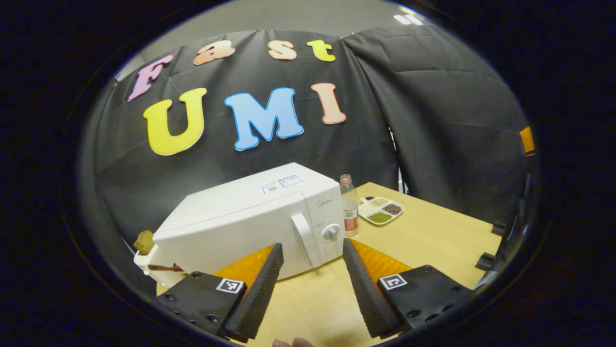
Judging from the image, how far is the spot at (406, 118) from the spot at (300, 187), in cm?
91.6
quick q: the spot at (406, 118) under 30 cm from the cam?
No
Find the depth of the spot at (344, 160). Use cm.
92.0
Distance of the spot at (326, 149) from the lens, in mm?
873
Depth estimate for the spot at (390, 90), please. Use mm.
797
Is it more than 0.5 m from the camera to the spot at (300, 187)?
No
